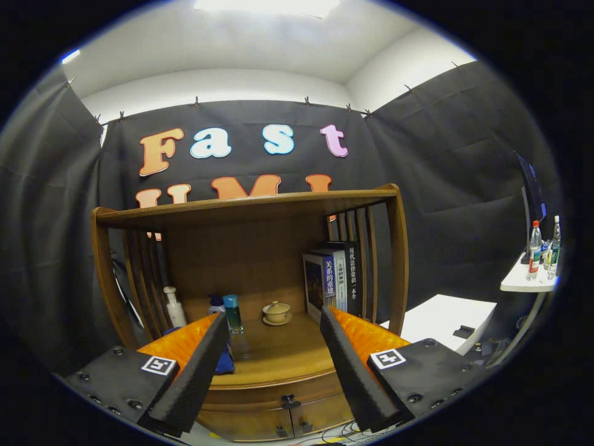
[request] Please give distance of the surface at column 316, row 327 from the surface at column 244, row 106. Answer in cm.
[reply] around 138.3 cm
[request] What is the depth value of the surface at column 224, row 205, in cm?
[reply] around 29.5 cm
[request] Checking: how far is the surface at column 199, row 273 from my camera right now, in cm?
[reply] around 59.3 cm
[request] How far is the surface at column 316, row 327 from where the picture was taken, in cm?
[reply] around 53.2 cm
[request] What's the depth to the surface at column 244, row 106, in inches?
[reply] around 42.0 in
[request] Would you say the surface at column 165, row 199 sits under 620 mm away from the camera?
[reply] no
